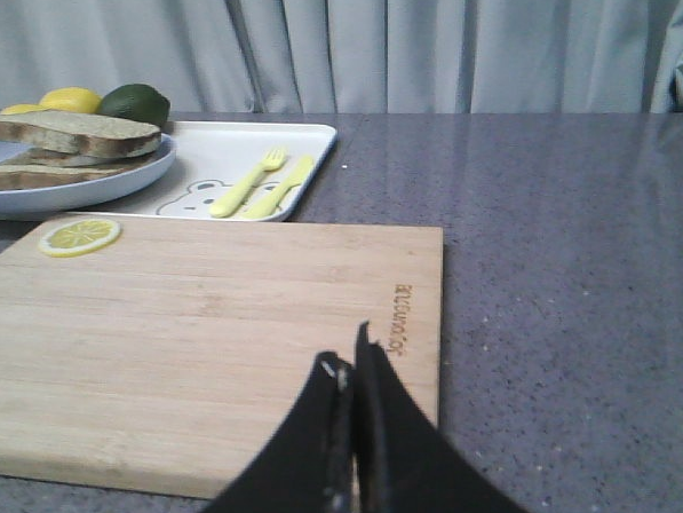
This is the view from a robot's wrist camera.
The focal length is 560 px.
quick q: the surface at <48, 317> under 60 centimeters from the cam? Yep.
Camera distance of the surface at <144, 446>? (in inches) About 10.2 inches.
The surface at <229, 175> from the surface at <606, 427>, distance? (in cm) About 42.5 centimeters.
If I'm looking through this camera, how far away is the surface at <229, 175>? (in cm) About 58.3 centimeters.
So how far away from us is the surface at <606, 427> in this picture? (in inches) About 10.9 inches.
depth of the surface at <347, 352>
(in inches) About 12.1 inches.
